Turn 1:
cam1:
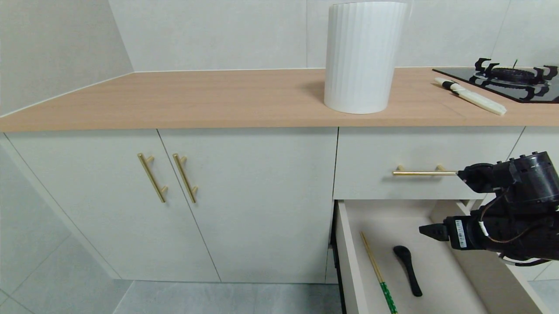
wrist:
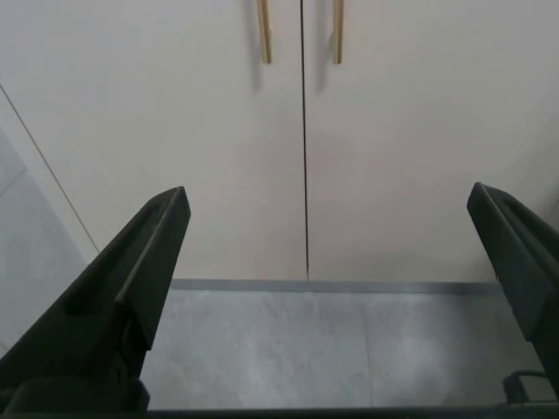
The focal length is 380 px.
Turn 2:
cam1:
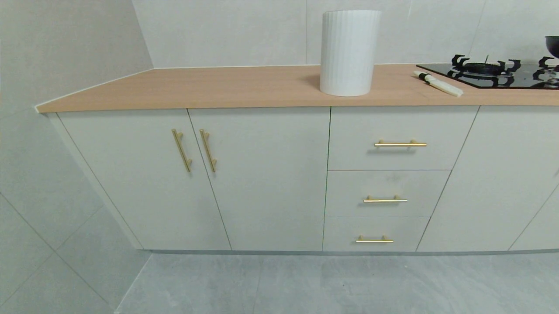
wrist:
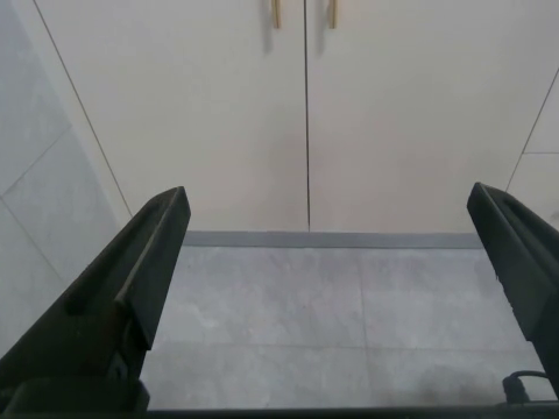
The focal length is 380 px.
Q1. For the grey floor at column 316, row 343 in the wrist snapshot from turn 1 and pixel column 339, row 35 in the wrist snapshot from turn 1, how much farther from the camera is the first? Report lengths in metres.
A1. 0.383 metres

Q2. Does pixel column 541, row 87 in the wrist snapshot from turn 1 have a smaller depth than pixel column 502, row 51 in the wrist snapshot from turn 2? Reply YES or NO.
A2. YES

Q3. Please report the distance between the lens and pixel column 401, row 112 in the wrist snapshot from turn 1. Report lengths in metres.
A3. 0.512 metres

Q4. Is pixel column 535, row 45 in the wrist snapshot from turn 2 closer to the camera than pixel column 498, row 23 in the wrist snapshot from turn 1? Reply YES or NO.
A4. NO

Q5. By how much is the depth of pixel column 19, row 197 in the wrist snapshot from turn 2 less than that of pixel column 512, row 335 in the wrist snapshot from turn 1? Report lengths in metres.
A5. 0.181 metres

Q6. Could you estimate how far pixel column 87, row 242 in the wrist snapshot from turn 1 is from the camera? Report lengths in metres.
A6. 0.754 metres

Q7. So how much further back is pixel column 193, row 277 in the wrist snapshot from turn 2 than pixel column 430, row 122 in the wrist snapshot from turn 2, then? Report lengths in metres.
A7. 0.283 metres

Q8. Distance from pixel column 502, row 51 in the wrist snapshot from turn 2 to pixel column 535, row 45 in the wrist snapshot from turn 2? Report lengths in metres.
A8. 0.050 metres

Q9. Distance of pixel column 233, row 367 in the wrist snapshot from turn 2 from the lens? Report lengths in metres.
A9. 0.797 metres

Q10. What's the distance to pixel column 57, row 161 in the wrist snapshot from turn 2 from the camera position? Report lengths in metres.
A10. 0.705 metres

